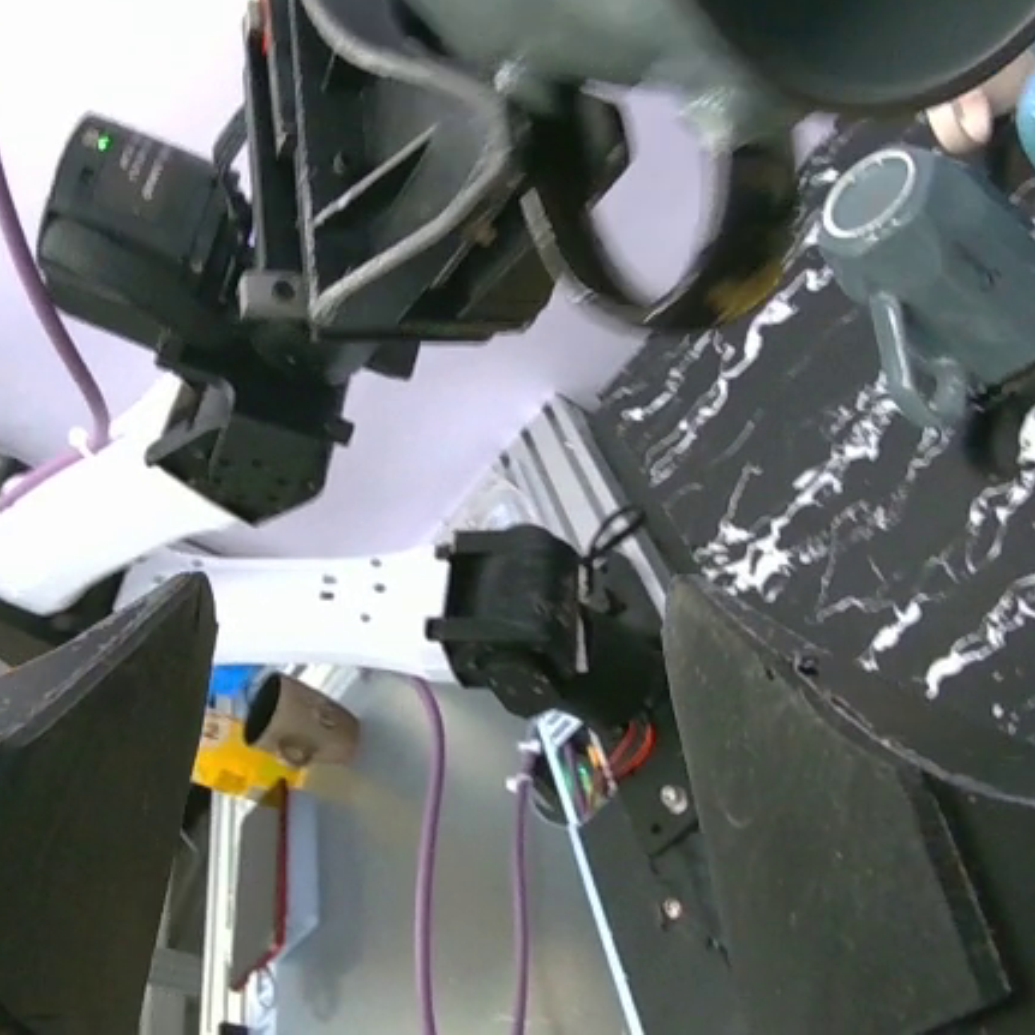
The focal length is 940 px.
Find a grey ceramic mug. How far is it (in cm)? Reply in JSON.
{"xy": [971, 301], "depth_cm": 43.0}
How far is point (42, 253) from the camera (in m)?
0.294
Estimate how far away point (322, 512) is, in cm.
84.5
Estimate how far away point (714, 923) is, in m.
0.450
